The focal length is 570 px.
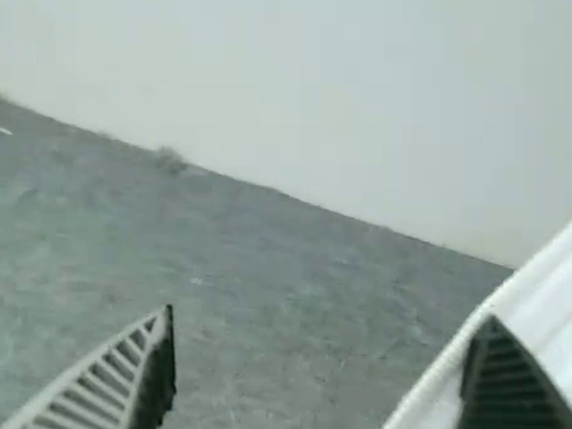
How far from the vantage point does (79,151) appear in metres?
0.43

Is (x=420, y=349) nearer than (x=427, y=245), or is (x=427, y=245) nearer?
(x=420, y=349)

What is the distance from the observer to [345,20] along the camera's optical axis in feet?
1.38

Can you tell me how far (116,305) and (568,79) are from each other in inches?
13.16

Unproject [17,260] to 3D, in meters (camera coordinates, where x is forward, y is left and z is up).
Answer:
(0.340, 0.165, -0.028)

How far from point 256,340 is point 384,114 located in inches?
8.42

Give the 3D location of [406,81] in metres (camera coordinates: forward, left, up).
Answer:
(0.435, -0.088, 0.098)

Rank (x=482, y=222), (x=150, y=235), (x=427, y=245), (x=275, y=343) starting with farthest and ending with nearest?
(x=482, y=222), (x=427, y=245), (x=150, y=235), (x=275, y=343)

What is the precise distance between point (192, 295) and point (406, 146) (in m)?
0.22

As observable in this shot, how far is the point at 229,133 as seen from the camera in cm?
49.5

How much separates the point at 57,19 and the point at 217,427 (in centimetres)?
36.1

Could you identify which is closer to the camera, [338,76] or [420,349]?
[420,349]

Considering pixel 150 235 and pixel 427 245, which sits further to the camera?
pixel 427 245

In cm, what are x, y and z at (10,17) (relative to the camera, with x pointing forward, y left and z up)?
(47.9, 23.5, 16.9)

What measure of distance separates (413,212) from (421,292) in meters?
0.11

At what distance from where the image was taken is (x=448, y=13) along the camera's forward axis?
0.40 meters

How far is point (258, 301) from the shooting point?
35.9 cm

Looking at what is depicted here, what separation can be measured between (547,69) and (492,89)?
35 millimetres

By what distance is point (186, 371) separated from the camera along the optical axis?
311mm

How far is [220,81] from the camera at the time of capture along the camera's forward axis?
471mm

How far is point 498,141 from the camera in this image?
44.8 centimetres

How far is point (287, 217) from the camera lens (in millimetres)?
425

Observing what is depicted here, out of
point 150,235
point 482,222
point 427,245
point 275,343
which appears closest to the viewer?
point 275,343
